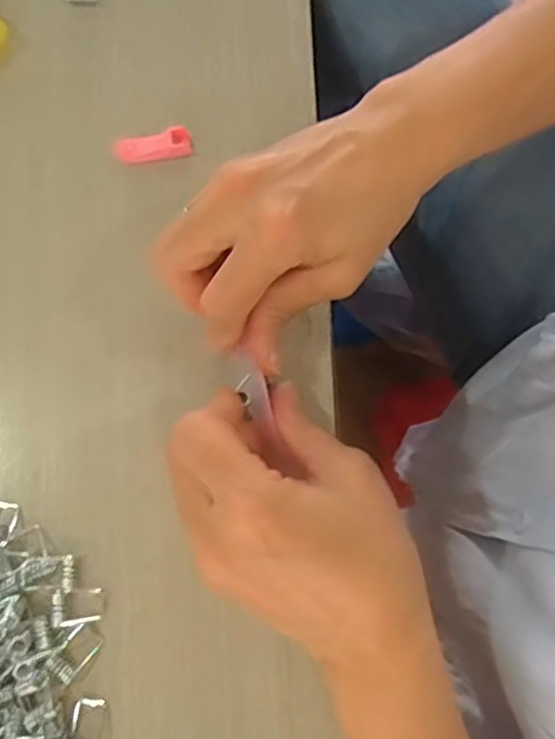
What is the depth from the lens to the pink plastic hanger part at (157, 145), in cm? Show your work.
Edges: (113, 153), (192, 140)
Actual span across the line of sight ≈ 3.9 cm
Span in the image = sqrt((192 - 113)^2 + (153 - 140)^2) = 80 px
Focal length ≈ 650 px
Depth = focal length * actual span / span in the image = 650 * 3.9 / 80 = 31.7 cm
